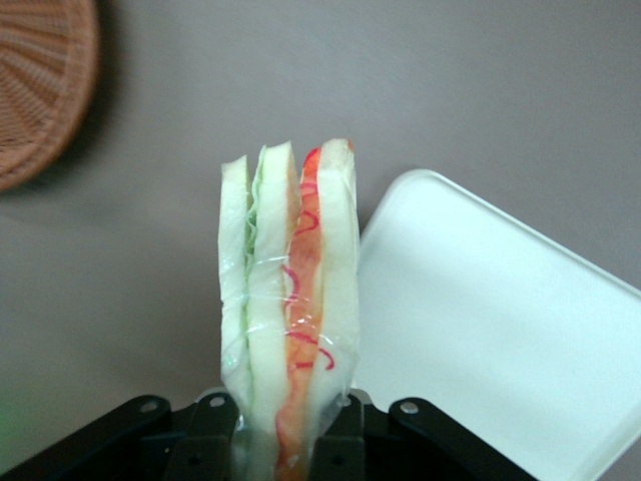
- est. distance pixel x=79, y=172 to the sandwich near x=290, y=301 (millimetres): 372
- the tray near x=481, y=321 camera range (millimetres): 407
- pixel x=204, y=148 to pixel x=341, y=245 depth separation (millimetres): 254
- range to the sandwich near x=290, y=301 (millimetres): 112
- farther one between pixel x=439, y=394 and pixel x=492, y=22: pixel x=439, y=394
